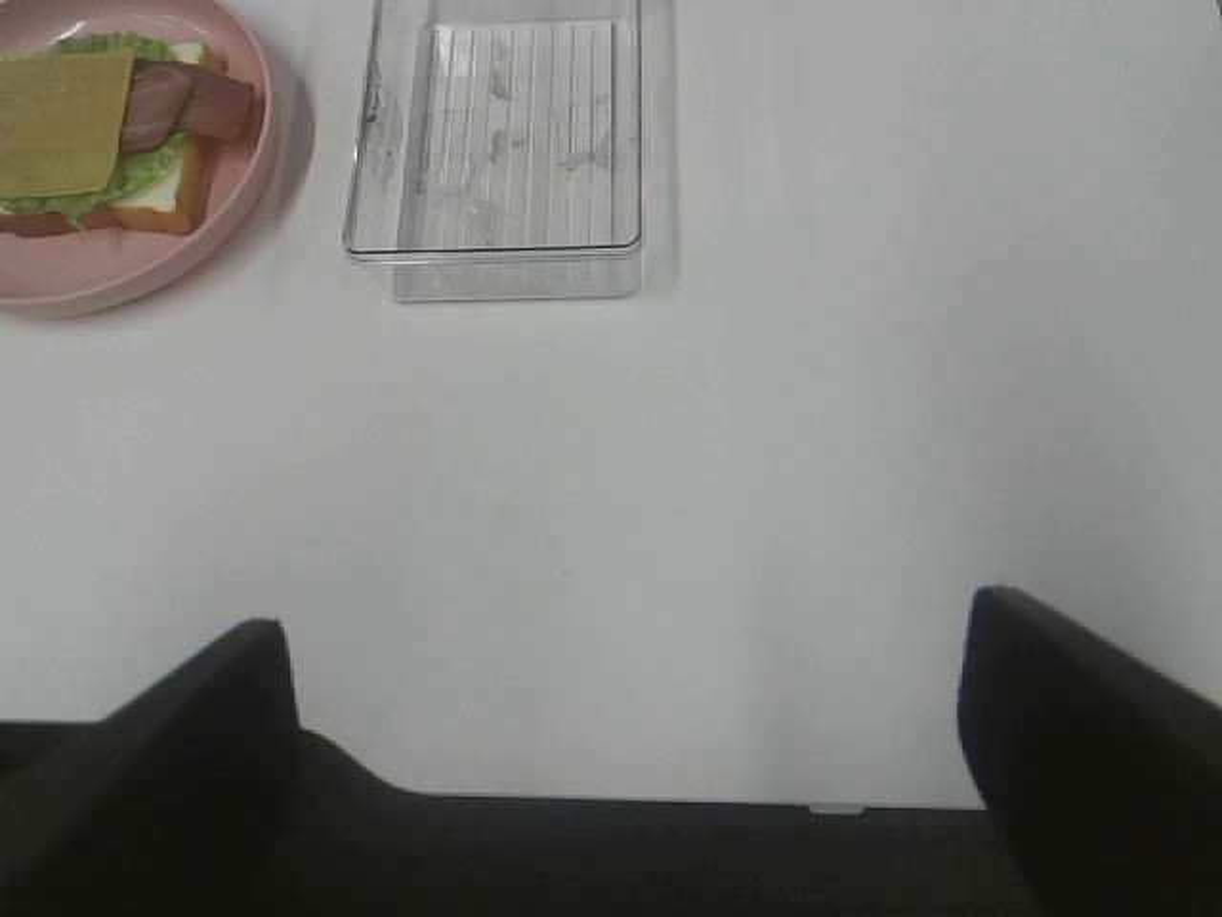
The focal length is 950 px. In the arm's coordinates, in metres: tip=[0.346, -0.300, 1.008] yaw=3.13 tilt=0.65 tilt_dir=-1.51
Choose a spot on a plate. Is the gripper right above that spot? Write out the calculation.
Plate: at (79, 272)
Going straight down, the gripper lands at: (630, 693)
Offset right in the image: about -0.265 m
Offset up in the image: about 0.196 m
Image right, in the arm's axes = (cos(yaw), sin(yaw)) = (cos(3.13), sin(3.13)) = (-1.000, 0.012)
Image up, in the arm's axes = (-sin(yaw), cos(yaw)) = (-0.012, -1.000)
Move = offset right * image right + offset up * image up = -0.265 * (-1.000, 0.012) + 0.196 * (-0.012, -1.000) = (0.263, -0.199) m
Goal = tip + move = (0.346, -0.300) + (0.263, -0.199) = (0.609, -0.499) m
Distance to move = sqrt(0.263^2 + (-0.199)^2) = 0.330 m
Lined up (within 0.02 m)? 0.330 >= 0.02, so no
